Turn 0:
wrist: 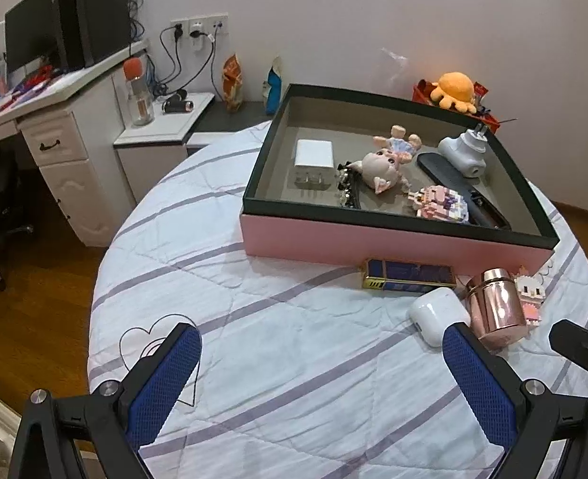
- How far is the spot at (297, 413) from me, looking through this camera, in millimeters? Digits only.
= 159
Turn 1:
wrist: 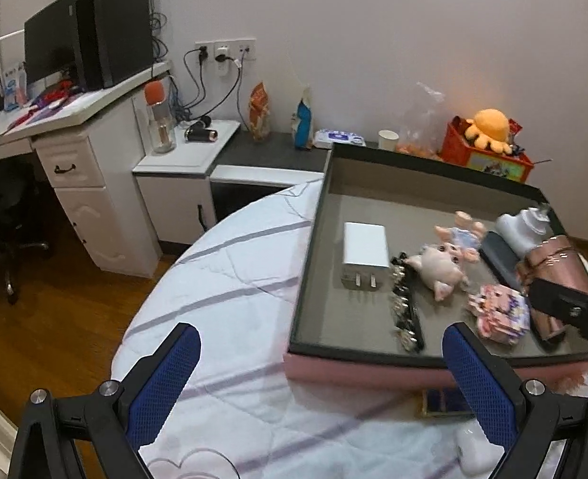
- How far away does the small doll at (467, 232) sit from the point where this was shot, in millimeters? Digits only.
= 226
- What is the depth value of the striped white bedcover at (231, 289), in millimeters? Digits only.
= 243
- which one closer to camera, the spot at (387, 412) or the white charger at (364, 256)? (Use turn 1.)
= spot at (387, 412)
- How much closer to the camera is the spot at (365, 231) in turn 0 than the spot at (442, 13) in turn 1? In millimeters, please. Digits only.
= 489
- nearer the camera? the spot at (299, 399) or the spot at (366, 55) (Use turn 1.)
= spot at (299, 399)
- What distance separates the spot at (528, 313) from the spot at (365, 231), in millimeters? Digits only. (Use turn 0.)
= 163
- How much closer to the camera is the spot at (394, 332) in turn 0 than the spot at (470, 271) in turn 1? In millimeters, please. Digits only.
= 57
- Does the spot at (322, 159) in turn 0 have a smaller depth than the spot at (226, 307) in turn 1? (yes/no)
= No
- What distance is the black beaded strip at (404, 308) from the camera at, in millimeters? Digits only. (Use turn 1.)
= 215
